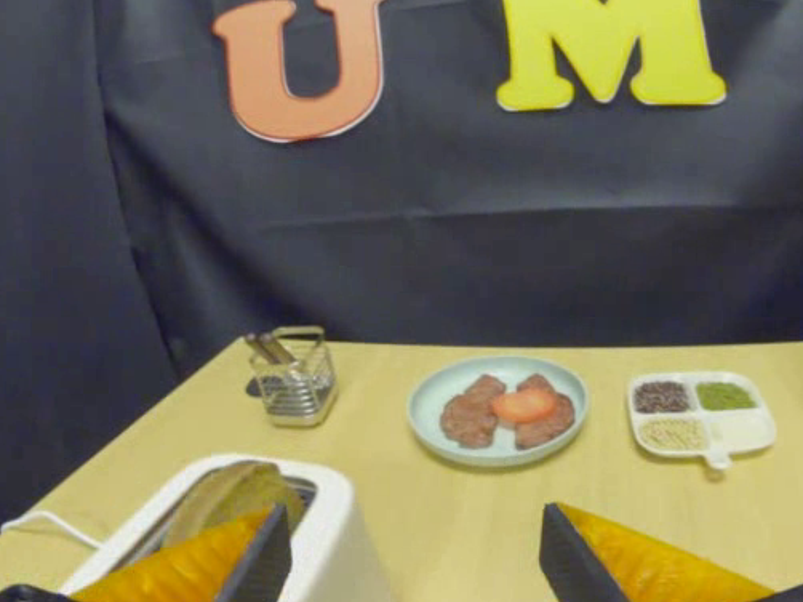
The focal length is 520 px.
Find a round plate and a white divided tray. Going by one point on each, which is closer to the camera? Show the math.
Round plate: pixel (512, 369), depth ≈ 62.9 cm
White divided tray: pixel (739, 428), depth ≈ 45.6 cm
Comparison: 45.6 < 62.9
Closer: white divided tray
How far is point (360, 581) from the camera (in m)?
0.241
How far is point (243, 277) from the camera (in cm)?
91.4
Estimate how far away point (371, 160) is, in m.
0.793
